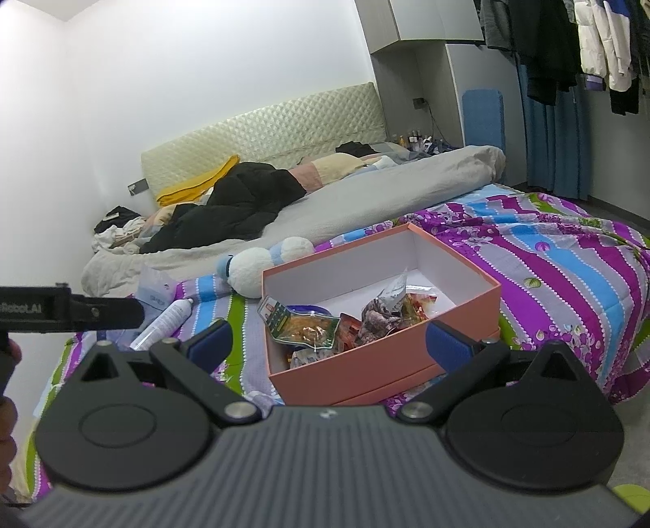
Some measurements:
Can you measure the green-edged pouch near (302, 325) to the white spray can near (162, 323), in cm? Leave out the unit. 39.8
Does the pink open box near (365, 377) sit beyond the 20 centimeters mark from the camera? yes
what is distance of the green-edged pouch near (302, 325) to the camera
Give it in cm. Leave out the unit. 48.7
